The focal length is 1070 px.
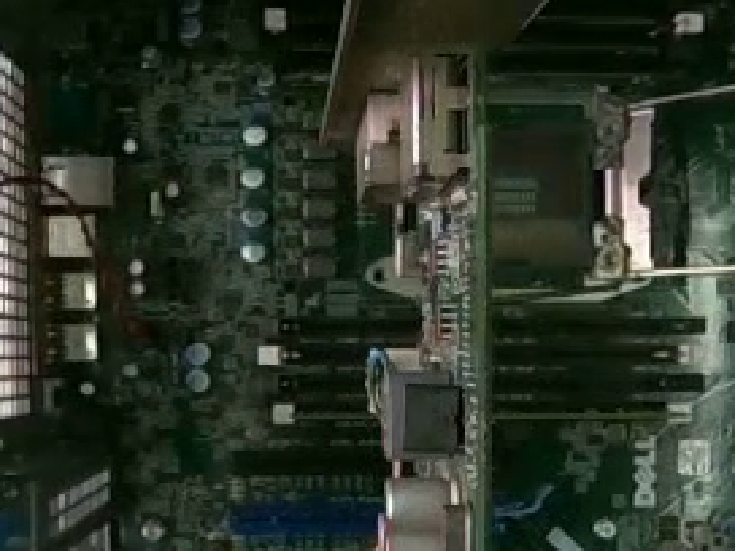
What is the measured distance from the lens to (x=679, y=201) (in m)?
0.395

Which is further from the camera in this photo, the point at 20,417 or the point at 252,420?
the point at 252,420

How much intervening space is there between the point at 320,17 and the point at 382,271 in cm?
9.1

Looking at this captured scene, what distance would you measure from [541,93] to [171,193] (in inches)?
5.40

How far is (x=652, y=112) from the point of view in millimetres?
383

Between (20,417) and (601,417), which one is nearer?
(20,417)

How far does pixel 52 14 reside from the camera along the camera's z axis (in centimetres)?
35.0

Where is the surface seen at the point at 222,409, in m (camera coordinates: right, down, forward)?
(-0.053, 0.049, 0.383)

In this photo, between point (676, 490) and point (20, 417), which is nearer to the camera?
point (20, 417)

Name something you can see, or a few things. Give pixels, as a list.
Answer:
- gpu [441,444]

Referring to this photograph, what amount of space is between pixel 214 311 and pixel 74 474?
8.9 cm

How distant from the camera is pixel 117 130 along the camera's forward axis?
0.390 meters

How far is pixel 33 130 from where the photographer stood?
0.356m

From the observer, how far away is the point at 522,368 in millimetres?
386

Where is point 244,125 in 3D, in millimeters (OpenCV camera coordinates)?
(-44, -53, 390)

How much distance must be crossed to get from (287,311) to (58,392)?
0.086 meters

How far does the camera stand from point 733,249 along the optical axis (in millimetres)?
393

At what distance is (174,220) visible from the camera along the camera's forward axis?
0.387 meters
